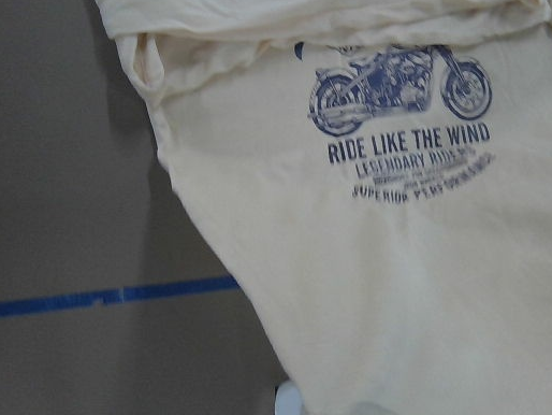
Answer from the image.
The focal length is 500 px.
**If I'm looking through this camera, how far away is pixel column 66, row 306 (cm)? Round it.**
34

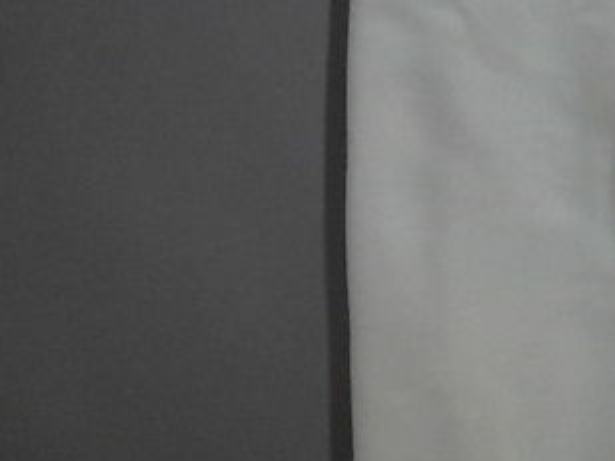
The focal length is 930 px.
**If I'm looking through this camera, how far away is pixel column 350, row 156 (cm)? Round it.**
18

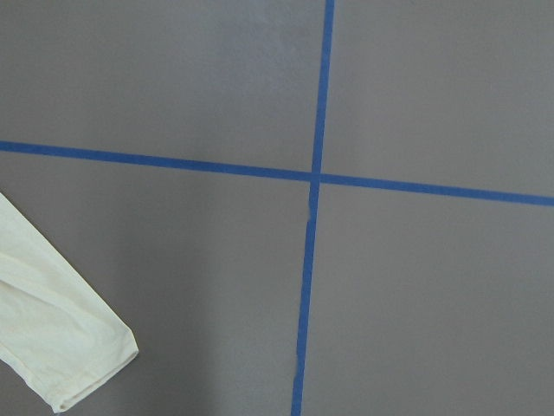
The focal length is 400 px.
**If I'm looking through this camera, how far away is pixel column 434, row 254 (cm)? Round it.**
42

